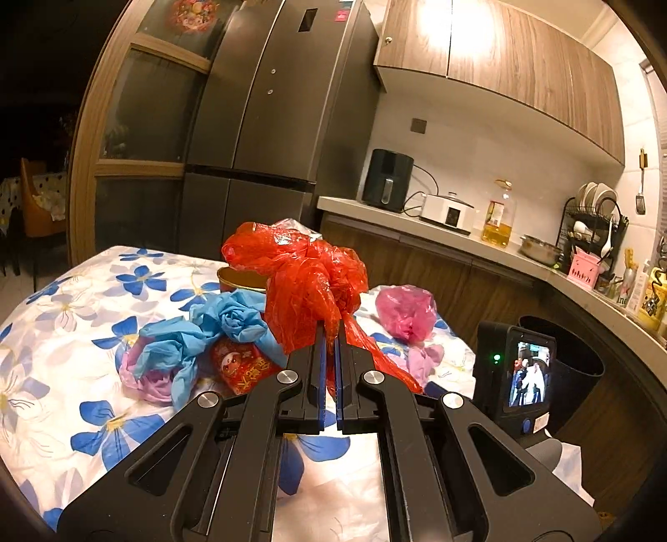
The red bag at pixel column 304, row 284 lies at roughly 12.5 centimeters from the camera.
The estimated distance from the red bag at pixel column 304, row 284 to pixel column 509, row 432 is 14.4 centimeters.
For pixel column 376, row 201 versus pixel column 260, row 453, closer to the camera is pixel column 260, row 453.
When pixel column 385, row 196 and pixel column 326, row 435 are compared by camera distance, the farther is pixel column 385, row 196.
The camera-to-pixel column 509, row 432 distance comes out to 9.2 centimeters.
